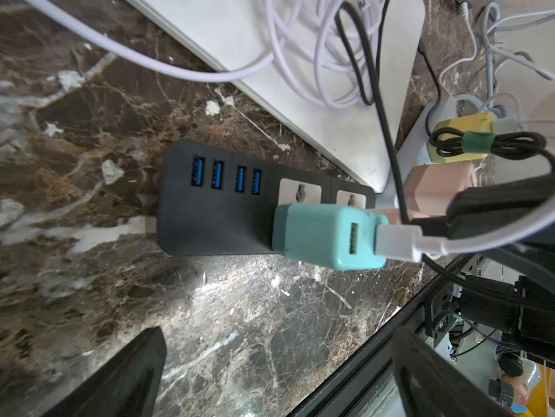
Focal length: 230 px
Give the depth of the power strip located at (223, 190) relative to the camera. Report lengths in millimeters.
112 mm.
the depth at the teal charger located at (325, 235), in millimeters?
97 mm.
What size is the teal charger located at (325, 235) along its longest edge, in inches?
1.9 in.
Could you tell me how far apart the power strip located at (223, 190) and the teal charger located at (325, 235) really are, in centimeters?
5.1 cm.
